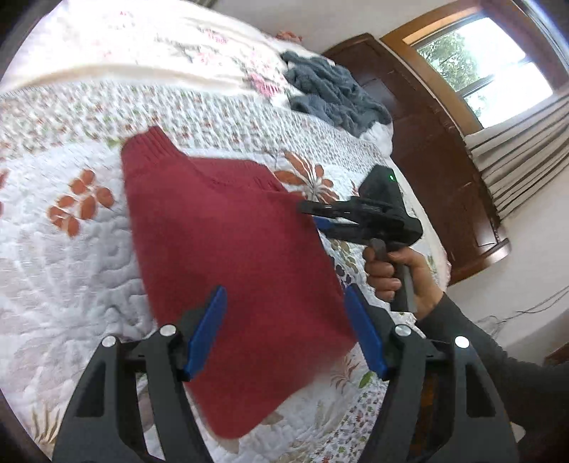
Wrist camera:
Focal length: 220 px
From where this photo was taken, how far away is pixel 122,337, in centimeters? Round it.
14 centimeters
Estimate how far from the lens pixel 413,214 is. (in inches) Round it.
31 inches
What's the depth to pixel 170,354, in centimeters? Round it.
6 centimeters
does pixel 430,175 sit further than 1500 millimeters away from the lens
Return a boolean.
false
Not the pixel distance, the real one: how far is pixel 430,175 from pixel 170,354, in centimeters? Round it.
129 centimeters
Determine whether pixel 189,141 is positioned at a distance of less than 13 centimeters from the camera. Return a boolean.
false
